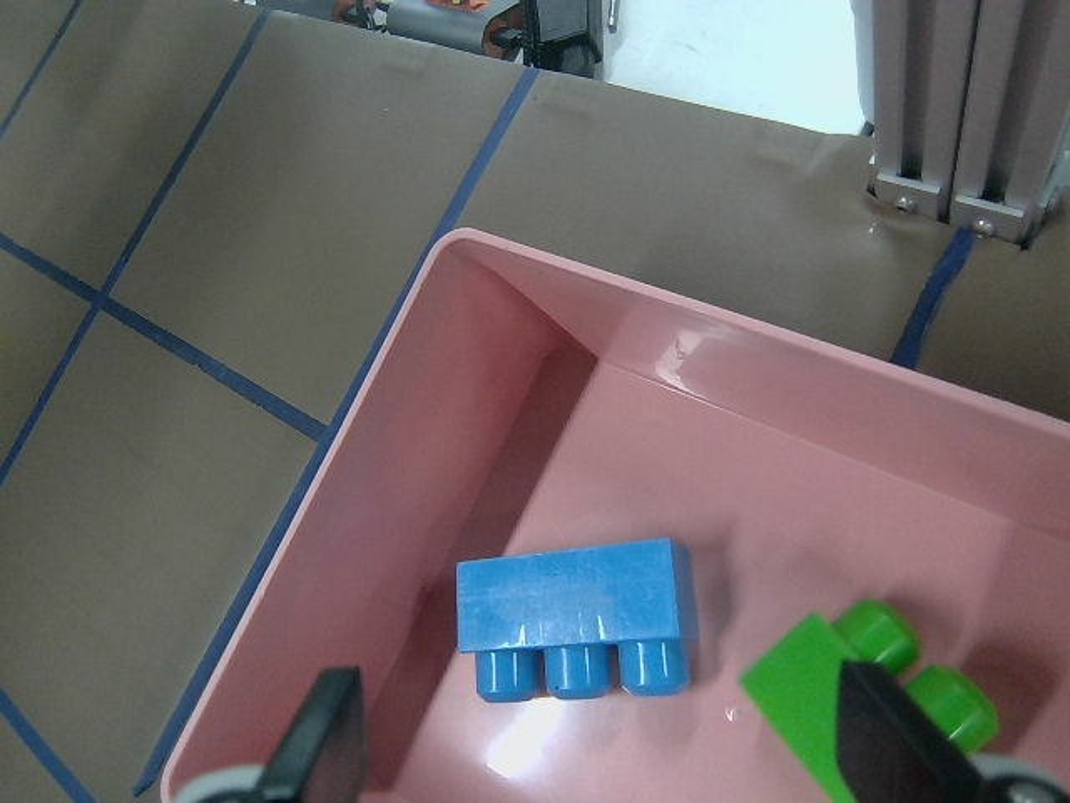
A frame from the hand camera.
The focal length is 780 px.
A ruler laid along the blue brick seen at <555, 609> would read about 0.098 metres.
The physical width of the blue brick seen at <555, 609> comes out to 0.058 metres.
